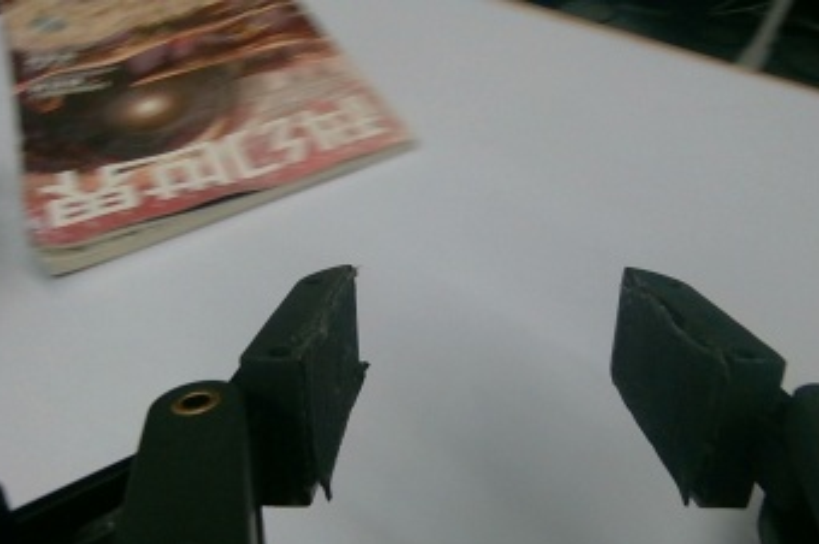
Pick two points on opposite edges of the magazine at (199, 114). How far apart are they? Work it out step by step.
Physical size: about 20.4 cm
Opposite edges: (21, 139), (372, 91)
Apparent size = sqrt((372 - 21)^2 + (139 - 91)^2) = 354 px
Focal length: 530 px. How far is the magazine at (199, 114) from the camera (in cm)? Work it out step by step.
Distance from the camera = focal length * physical size / apparent size = 530 * 20.4 / 354 = 30.5 cm
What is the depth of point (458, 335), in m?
0.227
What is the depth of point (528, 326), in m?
0.230
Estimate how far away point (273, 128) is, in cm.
30.9
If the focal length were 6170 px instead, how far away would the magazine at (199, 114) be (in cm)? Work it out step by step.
Distance from the camera = focal length * physical size / apparent size = 6170 * 20.4 / 354 = 355.6 cm
